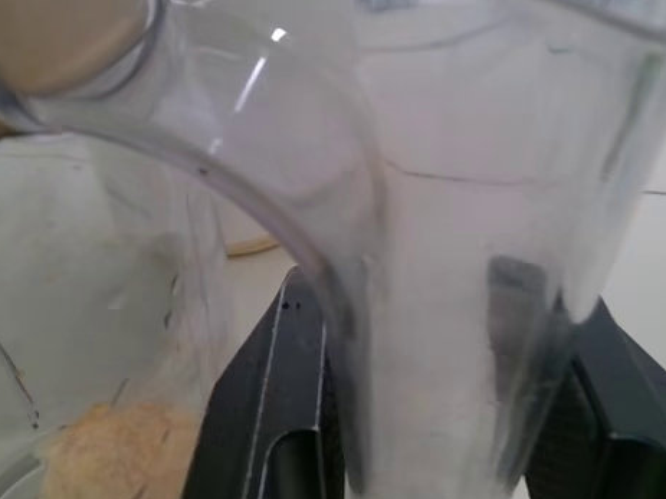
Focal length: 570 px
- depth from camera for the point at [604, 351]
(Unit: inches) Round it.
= 3
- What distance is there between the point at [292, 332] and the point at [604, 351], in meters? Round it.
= 0.04
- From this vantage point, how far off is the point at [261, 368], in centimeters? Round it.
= 7
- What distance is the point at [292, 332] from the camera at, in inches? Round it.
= 3
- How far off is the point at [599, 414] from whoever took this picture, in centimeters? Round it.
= 6
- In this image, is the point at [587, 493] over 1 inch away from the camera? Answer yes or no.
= Yes
